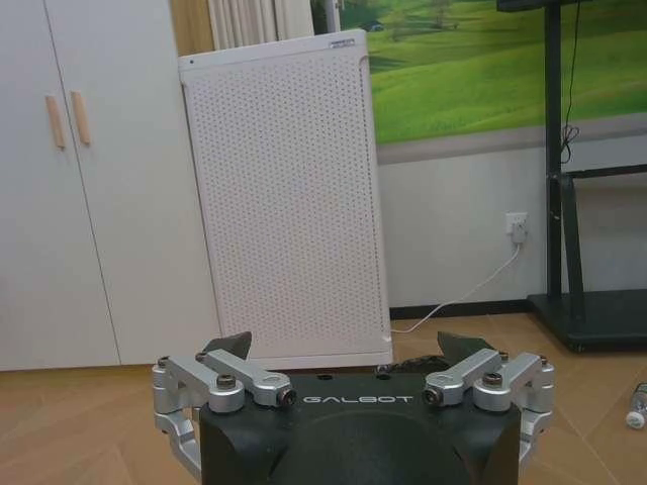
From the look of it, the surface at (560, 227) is 1.47 m from the camera.
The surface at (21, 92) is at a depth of 1.24 m.
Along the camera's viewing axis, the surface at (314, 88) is 1.11 m out.
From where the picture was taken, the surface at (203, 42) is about 1.38 m away.
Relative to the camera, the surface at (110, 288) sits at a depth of 1.34 m.
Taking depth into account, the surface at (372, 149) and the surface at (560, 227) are 0.85 m apart.
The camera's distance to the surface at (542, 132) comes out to 1.54 m.
